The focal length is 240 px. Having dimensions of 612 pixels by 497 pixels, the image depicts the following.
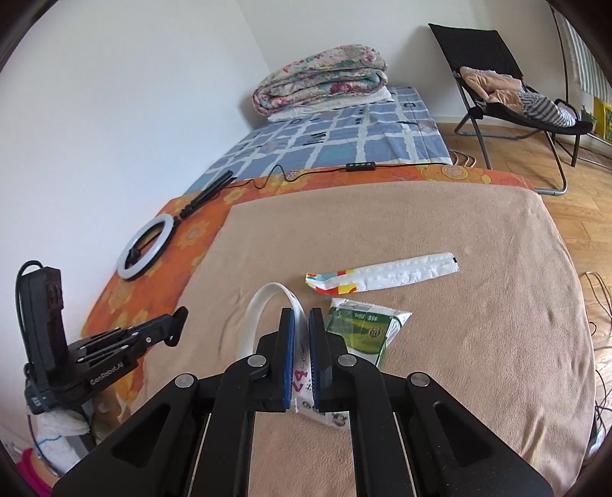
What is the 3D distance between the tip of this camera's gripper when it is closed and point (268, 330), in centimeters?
17.9

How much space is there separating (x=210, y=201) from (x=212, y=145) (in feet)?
1.875

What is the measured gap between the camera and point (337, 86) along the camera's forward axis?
0.951 metres

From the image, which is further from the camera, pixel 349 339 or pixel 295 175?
pixel 295 175

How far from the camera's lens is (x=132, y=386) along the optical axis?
0.297m

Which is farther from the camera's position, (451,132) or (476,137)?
(451,132)

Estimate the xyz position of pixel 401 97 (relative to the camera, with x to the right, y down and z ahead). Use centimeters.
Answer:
(53.2, -82.9, 95.9)

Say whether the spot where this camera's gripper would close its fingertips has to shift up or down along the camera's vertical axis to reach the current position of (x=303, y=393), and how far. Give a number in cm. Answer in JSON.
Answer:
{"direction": "down", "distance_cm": 9.4}

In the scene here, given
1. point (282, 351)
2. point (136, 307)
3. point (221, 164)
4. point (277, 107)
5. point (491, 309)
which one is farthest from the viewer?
point (277, 107)

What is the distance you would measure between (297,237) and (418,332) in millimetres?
243

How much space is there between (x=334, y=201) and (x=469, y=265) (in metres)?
0.256

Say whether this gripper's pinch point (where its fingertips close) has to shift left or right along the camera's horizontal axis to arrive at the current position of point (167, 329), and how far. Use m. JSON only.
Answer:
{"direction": "left", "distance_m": 0.124}

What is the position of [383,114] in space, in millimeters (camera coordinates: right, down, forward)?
(337, -572, 800)

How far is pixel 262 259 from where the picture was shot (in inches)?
15.16

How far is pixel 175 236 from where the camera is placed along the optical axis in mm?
589

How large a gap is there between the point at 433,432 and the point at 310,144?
846 mm

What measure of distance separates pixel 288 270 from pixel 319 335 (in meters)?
0.257

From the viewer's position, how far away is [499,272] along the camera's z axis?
0.228m

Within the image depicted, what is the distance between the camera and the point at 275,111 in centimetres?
112.3

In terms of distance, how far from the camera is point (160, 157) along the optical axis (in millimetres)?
781

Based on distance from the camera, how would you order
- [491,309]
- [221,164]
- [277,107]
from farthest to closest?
[277,107], [221,164], [491,309]

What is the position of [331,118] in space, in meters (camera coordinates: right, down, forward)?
(0.137, -0.611, 0.932)

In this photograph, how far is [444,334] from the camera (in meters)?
0.213

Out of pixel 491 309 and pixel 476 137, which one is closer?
pixel 491 309

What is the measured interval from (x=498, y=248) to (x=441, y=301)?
13.4cm

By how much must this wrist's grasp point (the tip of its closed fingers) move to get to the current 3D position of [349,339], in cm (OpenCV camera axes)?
(4.7, 5.0, 9.4)

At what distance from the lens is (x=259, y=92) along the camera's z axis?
3.400ft
